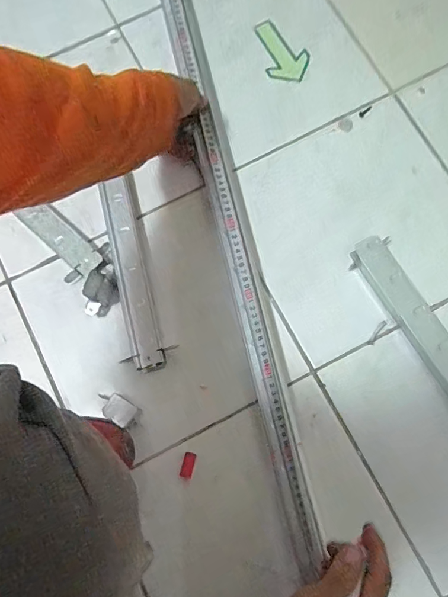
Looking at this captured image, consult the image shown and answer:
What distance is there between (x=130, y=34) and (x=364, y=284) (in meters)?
0.554

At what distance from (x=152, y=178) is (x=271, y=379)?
334 mm

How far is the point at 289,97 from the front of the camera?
630mm

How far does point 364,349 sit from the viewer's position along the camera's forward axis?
483mm

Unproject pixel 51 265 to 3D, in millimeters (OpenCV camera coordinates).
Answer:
(-229, -35, 564)

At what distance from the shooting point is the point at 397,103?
0.604 metres

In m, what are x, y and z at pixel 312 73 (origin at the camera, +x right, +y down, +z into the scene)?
(0.136, -0.315, 0.632)

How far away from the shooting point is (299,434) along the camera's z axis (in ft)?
1.432

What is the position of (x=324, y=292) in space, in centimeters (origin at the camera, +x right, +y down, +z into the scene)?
(13.6, -0.1, 51.3)

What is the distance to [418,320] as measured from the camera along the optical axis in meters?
0.476

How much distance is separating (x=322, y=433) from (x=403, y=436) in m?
0.098

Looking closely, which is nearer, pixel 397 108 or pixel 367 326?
pixel 367 326

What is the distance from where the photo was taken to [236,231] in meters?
0.532

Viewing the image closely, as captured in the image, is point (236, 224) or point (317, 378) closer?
point (317, 378)

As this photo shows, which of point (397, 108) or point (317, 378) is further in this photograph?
point (397, 108)

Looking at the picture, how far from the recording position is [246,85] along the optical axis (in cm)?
64.7

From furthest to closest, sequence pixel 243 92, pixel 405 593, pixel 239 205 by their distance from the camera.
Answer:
pixel 243 92 > pixel 239 205 > pixel 405 593

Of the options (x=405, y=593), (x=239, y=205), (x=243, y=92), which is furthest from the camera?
(x=243, y=92)

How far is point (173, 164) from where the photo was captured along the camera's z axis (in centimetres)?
60.2

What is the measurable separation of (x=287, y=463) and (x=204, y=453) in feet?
0.337

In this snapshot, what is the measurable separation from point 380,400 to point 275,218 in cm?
27.4

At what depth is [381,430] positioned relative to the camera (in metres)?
0.442

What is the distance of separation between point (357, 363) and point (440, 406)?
0.360 ft
